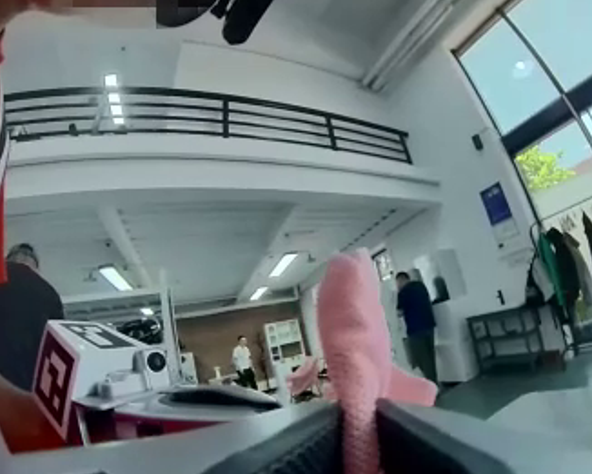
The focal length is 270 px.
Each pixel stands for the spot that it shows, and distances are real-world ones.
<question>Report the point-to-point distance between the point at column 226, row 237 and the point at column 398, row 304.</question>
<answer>~2.53 m</answer>
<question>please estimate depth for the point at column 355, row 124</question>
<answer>~3.79 m</answer>
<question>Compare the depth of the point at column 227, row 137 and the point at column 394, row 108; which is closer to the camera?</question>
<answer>The point at column 227, row 137</answer>
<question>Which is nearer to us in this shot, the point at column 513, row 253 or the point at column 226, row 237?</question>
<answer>The point at column 513, row 253</answer>
